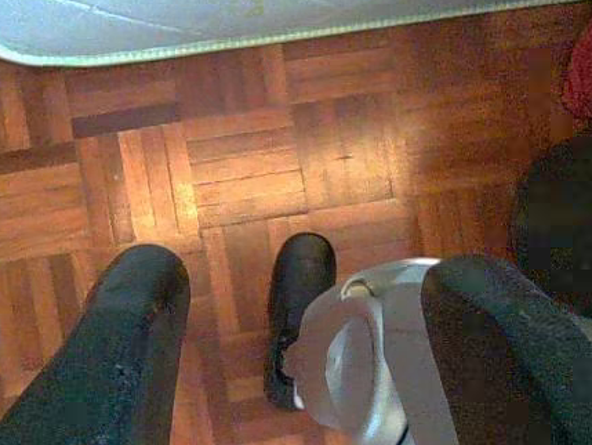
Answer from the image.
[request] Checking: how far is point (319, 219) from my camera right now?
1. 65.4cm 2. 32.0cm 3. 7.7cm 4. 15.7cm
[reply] 1
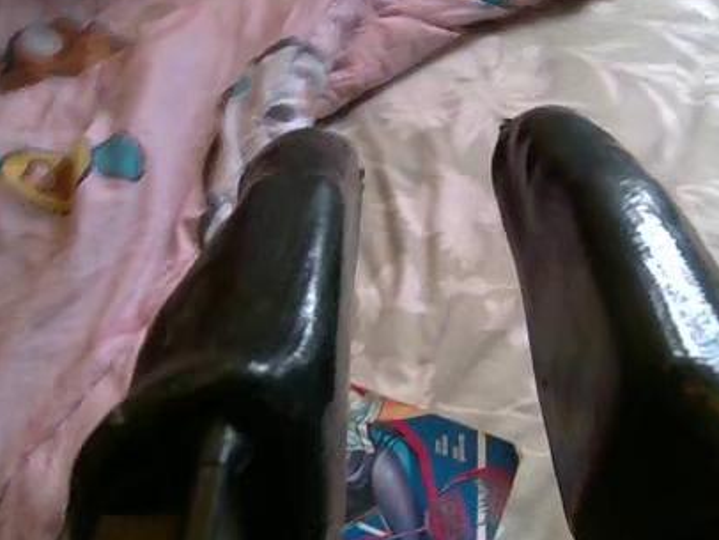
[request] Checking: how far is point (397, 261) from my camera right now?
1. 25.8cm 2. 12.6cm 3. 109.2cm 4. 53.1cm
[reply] 4
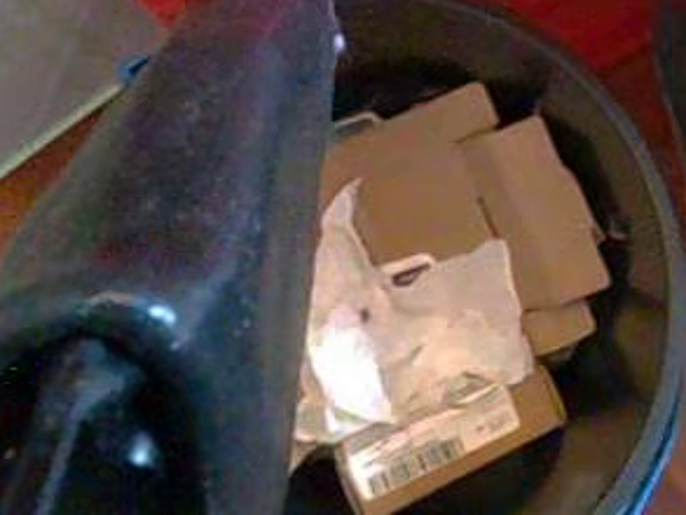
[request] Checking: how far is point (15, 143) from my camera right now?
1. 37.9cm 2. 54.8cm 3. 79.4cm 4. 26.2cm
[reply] 3
